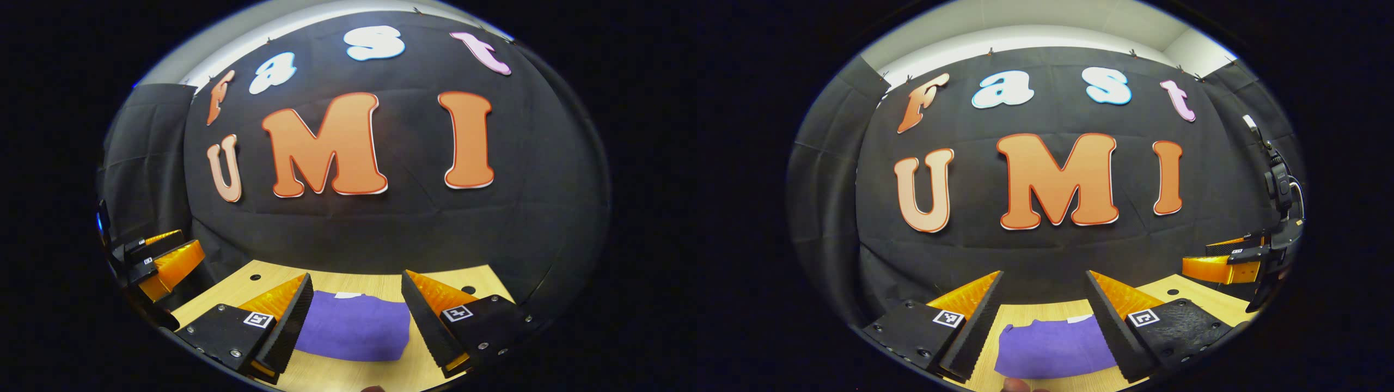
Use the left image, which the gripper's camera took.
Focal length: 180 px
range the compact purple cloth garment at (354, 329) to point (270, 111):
75.1 cm
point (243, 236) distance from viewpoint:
68.0 cm
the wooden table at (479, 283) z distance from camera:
43.2 cm
